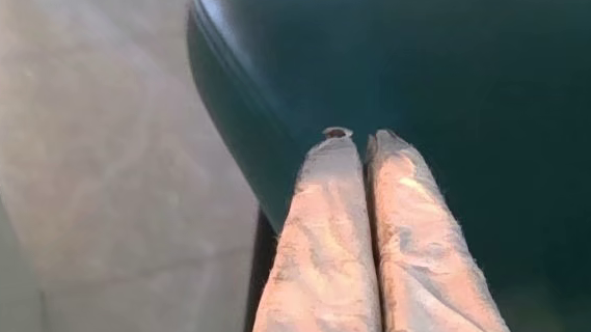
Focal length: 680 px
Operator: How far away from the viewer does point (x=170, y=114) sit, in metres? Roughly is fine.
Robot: approx. 1.23m
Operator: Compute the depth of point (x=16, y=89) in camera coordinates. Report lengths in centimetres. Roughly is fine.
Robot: approx. 127cm
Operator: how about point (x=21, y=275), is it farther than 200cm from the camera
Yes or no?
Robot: no
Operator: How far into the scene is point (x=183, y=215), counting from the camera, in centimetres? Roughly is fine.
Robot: approx. 106cm
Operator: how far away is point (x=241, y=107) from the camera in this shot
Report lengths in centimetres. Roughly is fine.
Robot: approx. 31cm
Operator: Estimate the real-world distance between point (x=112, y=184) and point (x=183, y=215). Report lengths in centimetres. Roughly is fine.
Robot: approx. 14cm
